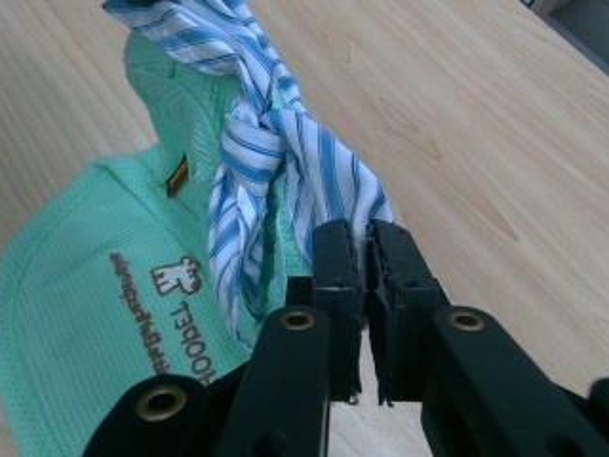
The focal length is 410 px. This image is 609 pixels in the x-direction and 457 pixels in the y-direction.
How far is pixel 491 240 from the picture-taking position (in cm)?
24.9

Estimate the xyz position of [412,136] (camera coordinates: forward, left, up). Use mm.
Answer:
(277, -73, 62)

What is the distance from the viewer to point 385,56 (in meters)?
0.30

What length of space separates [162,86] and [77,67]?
16.6 centimetres

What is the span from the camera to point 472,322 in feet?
0.23

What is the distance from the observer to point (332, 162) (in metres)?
0.09

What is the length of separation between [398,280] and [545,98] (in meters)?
0.30

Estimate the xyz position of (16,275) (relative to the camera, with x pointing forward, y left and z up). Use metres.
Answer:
(0.211, 0.144, -0.023)

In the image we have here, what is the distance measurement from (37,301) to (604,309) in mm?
311

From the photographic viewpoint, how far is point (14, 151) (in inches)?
9.51

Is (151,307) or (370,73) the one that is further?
(370,73)

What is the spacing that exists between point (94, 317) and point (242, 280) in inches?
5.17

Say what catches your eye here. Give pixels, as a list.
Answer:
- tie [273,143]

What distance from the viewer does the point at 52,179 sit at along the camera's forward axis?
0.24 m

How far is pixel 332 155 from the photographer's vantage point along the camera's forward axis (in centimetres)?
9.4

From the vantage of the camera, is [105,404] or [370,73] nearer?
[105,404]

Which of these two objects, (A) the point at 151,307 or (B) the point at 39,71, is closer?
(A) the point at 151,307

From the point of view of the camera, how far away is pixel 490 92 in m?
0.30
